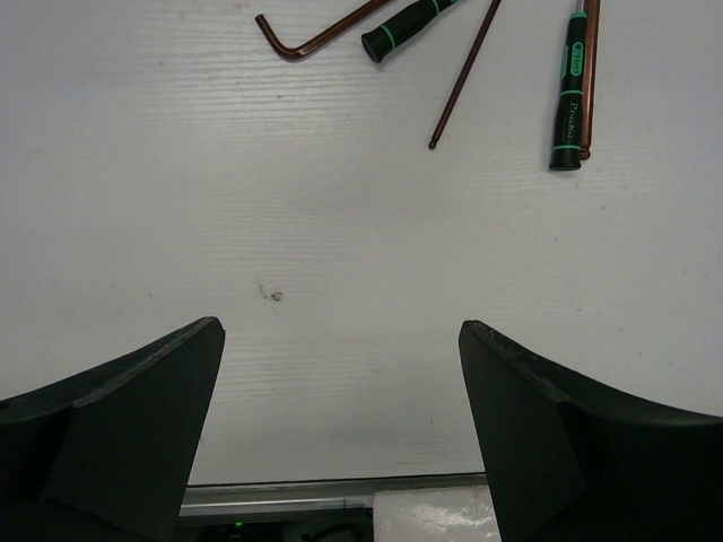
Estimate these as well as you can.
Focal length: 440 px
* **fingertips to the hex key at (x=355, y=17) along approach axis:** 0.218 meters
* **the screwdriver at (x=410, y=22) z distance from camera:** 0.265 meters
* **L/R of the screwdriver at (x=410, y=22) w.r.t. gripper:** right
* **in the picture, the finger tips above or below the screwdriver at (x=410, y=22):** below
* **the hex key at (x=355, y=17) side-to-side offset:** 0.003 meters to the right
